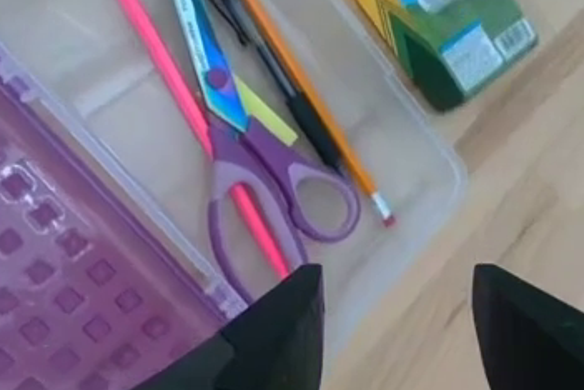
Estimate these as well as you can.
Query: Which ways, and how much each, should the gripper shift so its fingertips land on the black pen at (252, 35)? Give it in mm. No need to be exact.
Result: left by 60 millimeters / up by 39 millimeters / forward by 182 millimeters
